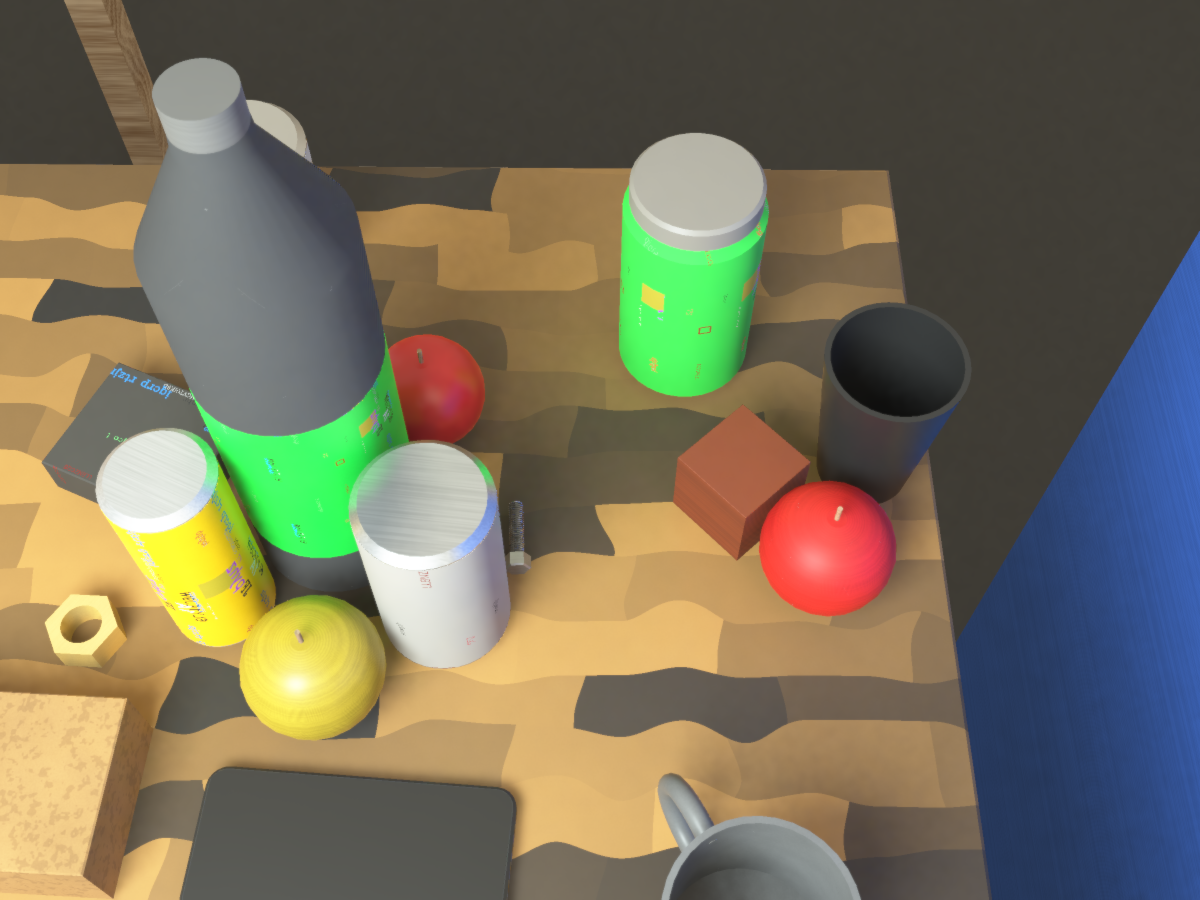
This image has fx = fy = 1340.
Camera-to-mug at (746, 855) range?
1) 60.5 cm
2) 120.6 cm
1) 60.5 cm
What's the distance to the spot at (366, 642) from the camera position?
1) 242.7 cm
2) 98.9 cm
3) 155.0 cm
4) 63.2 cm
4) 63.2 cm
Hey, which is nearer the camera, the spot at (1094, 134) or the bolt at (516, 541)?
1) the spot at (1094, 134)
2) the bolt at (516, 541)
2) the bolt at (516, 541)
